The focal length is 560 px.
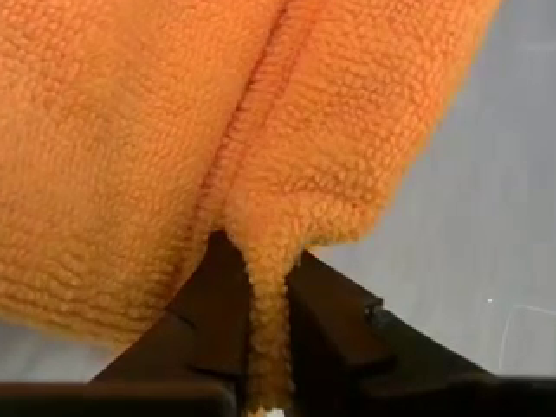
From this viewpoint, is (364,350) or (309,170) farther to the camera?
(309,170)

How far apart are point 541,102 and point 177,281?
0.178 metres

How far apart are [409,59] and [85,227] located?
0.065m

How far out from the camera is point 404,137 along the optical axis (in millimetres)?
103

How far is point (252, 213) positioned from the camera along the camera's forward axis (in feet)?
0.328

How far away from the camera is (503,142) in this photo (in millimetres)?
210

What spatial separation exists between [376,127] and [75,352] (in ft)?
0.223

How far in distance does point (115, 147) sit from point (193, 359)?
0.050m

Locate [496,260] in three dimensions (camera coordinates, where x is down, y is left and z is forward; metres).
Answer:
(0.018, -0.078, 0.218)

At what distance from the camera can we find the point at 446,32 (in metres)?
0.107

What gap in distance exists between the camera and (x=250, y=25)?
11.4cm

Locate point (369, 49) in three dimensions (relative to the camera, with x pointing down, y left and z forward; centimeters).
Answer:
(-2.9, -1.7, 10.5)

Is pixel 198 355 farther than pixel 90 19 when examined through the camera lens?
No

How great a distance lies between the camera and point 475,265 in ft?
0.679

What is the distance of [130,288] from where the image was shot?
0.337 feet

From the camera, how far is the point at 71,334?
0.094 meters

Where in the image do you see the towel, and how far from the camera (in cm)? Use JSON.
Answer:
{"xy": [250, 263], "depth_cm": 9.4}

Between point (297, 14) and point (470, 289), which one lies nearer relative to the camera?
point (297, 14)
